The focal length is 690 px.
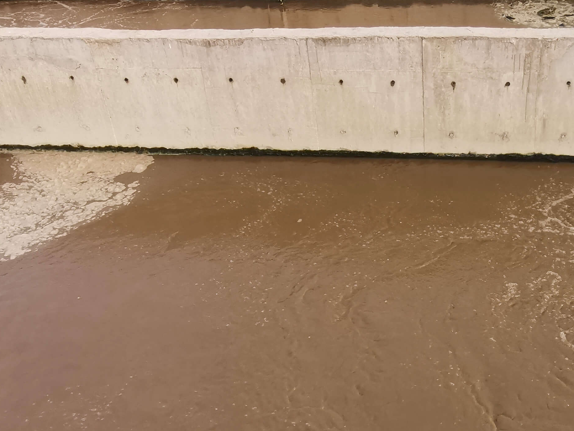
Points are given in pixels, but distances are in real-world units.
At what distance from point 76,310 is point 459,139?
4.90m

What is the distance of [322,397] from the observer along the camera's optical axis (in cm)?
563

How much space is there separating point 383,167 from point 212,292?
3027 mm

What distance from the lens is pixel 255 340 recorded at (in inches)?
251

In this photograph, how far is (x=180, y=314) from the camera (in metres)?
6.92

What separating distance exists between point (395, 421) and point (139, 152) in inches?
237

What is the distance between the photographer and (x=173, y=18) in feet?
50.1

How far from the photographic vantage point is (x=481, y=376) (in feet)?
18.0

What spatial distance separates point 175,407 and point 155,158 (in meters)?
4.70

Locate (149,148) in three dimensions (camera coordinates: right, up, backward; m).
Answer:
(-1.74, 0.86, -9.91)

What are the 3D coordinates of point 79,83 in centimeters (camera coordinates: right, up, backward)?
(-253, 163, -969)

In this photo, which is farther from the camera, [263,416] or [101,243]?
[101,243]

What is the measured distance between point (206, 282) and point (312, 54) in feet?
10.6

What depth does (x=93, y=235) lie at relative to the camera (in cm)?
837

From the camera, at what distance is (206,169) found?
948 cm

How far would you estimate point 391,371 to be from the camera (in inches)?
226

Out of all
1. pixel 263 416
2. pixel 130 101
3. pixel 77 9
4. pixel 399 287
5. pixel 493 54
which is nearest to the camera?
pixel 263 416

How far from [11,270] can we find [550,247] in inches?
225

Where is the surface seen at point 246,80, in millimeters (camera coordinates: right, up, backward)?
(-437, 1668, -9148)

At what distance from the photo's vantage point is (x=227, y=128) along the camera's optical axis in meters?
9.49

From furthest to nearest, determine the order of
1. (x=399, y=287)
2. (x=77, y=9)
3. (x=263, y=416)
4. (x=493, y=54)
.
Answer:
(x=77, y=9), (x=493, y=54), (x=399, y=287), (x=263, y=416)

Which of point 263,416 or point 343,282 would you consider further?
point 343,282

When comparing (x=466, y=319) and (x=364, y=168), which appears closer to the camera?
(x=466, y=319)
